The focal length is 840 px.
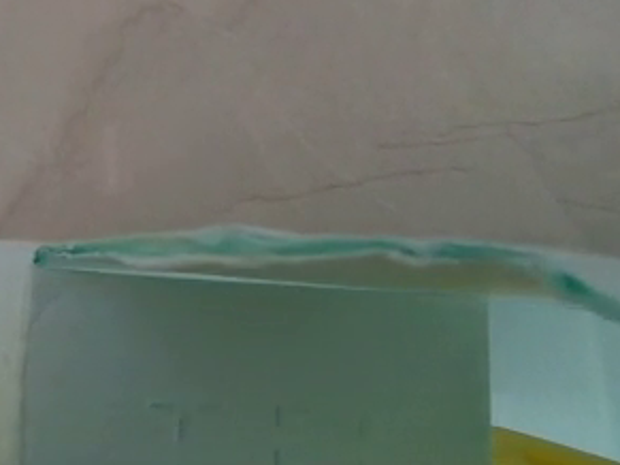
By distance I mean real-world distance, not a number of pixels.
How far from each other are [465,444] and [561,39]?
0.327 feet

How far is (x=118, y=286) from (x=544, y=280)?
0.115 meters

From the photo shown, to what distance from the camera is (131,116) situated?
0.236 m

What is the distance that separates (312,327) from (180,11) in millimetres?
154

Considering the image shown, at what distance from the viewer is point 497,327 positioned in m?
0.181

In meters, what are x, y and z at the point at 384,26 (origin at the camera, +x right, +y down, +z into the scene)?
(0.016, -0.045, 0.184)

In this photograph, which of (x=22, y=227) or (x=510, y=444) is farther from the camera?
(x=22, y=227)

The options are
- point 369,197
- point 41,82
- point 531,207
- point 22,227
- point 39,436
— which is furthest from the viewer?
point 22,227

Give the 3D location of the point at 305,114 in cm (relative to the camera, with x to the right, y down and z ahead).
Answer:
(-0.1, -2.8, 20.1)

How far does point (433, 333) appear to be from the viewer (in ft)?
0.286

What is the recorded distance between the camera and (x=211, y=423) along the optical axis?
0.080 metres

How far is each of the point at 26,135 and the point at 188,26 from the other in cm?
8.4

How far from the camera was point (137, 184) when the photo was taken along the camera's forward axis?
0.241 meters

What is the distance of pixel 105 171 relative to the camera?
24.8 cm

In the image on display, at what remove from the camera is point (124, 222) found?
248 mm

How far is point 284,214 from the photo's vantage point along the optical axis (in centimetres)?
21.1

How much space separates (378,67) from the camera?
0.187m

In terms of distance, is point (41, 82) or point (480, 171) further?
point (41, 82)

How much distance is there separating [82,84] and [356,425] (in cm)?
18.9

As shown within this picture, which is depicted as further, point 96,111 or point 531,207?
point 96,111

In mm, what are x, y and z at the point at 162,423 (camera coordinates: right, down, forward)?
(-14, 18, 79)

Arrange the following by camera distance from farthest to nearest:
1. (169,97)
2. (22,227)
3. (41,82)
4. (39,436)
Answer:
1. (22,227)
2. (41,82)
3. (169,97)
4. (39,436)
